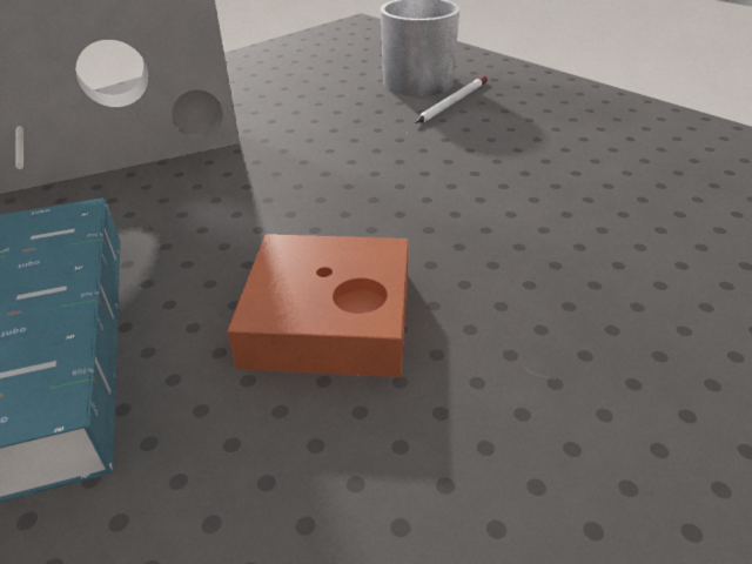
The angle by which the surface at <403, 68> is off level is 88 deg.
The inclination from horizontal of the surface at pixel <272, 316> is 0 deg.
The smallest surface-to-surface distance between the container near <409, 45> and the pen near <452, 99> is 15mm.
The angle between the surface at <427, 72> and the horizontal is 88 deg.
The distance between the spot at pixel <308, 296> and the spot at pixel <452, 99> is 310mm.
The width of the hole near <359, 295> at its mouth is 28mm.
